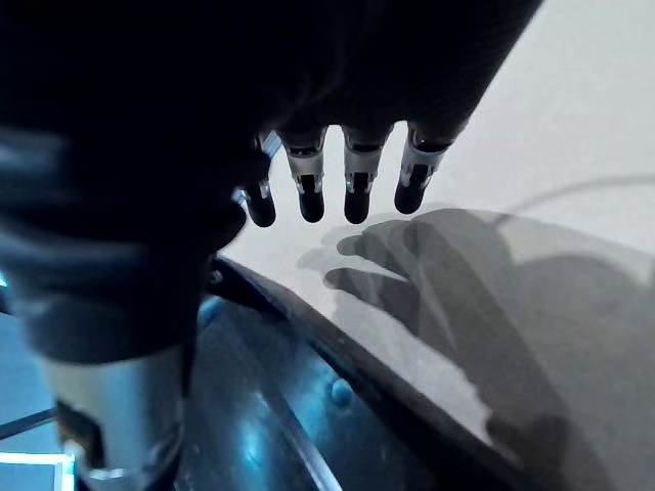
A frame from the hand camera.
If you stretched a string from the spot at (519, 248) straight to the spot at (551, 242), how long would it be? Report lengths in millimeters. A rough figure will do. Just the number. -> 10
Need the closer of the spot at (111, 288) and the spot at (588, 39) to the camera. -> spot at (111, 288)
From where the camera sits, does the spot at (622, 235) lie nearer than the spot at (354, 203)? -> yes
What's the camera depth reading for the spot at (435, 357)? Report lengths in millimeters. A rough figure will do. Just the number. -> 134
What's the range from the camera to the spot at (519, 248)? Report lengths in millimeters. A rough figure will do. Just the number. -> 129
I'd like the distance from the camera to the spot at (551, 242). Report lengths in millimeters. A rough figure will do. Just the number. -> 123
